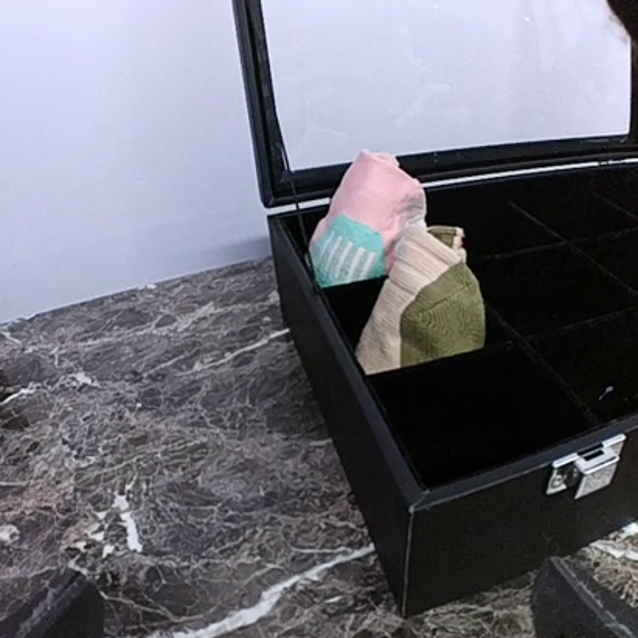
> Compute the lateral displacement of the sock at pixel (x=429, y=315) from the center of the fingertips. A rough figure will do.
Right by 5 centimeters.
> In a straight line, how far is the black box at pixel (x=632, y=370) from the fingertips? A rough figure will do.
Around 21 centimeters.
> What forward distance along the approach axis separates the fingertips from the sock at pixel (x=429, y=315)? A rough figure will do.
Around 17 centimeters.
